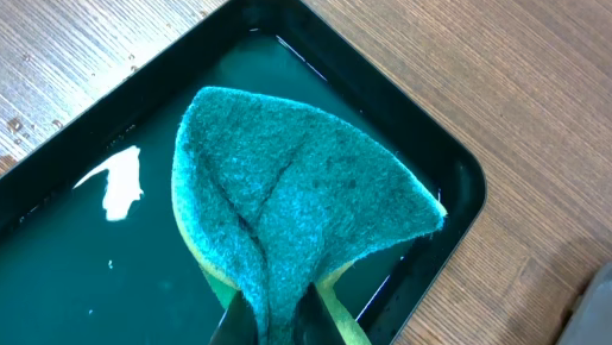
1. Estimate the distance between the camera and the surface at (64, 195).
A: 200 millimetres B: 294 millimetres
A
2. At what distance from the camera does the surface at (459, 189) appear?
A: 78 millimetres B: 238 millimetres C: 45 millimetres D: 137 millimetres
B
3. Which is more close to camera, the surface at (122, 33) or the surface at (404, 299)?
A: the surface at (404, 299) B: the surface at (122, 33)
A
4. How much extra depth does the surface at (525, 300) have over the surface at (159, 270)?
A: 14 millimetres B: 55 millimetres C: 7 millimetres D: 28 millimetres
B
5. Depth reading at the surface at (448, 81)?
A: 293 millimetres B: 156 millimetres
A
6. Please determine how far apart the surface at (448, 81) and the surface at (459, 189) are.
A: 212 millimetres B: 97 millimetres
B
